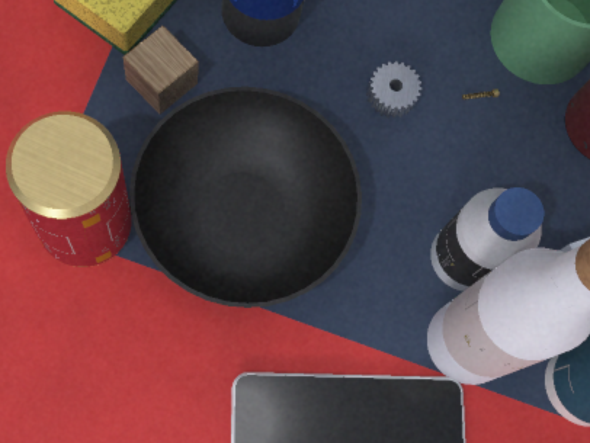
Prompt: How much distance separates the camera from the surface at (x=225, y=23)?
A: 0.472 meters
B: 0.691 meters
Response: B

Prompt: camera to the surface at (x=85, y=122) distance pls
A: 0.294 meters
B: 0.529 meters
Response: B

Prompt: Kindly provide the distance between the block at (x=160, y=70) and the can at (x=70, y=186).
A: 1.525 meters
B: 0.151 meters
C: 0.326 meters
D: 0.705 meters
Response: B

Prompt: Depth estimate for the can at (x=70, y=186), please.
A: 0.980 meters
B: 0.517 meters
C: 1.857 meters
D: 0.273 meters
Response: B

